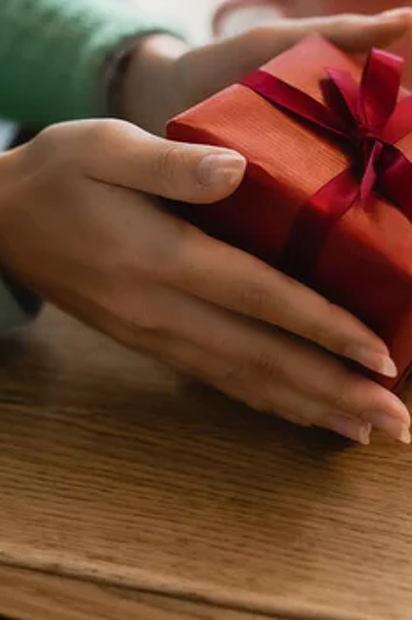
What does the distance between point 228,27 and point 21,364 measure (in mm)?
373

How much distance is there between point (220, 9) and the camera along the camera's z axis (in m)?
0.76

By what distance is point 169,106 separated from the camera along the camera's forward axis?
2.15ft

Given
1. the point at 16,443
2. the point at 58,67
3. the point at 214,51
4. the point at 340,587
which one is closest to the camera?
the point at 340,587

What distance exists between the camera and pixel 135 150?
0.48 m

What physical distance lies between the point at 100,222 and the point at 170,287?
47 millimetres

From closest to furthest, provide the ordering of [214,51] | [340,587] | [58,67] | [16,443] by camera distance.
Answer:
[340,587] → [16,443] → [214,51] → [58,67]

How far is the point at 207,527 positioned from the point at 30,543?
78 millimetres

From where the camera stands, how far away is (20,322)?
574 mm

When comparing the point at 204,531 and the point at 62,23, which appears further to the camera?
the point at 62,23

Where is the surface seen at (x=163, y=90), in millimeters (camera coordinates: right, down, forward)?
(-27, -139, 657)

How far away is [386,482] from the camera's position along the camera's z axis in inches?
19.3

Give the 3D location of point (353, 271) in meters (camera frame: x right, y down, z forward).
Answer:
(0.06, -0.02, 0.45)

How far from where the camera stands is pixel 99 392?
21.7 inches

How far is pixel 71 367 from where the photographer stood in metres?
0.57

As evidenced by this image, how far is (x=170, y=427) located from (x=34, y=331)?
121mm

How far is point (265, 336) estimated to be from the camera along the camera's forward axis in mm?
504

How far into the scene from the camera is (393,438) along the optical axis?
19.9 inches

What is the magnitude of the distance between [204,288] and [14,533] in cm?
14

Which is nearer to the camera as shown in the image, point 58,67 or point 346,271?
point 346,271

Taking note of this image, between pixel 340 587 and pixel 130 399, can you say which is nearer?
pixel 340 587

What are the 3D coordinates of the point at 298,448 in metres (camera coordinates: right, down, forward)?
(0.05, 0.07, 0.51)

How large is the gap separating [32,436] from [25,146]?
15cm
